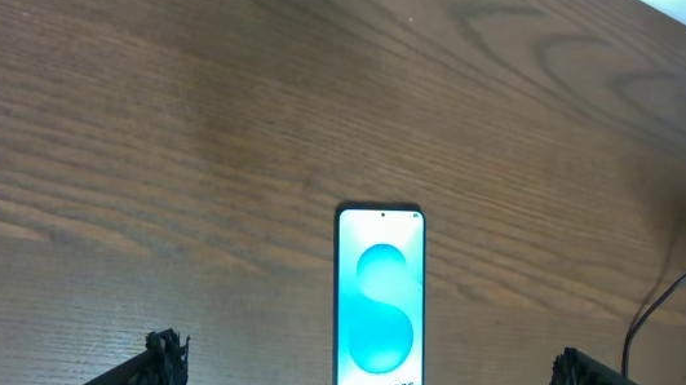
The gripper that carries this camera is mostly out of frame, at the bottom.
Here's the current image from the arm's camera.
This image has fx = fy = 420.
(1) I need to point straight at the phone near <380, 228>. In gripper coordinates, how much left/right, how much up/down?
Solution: The gripper should go 10 millimeters to the right and 75 millimeters down.
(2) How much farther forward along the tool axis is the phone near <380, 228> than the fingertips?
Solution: 227 millimeters in the pointing direction.
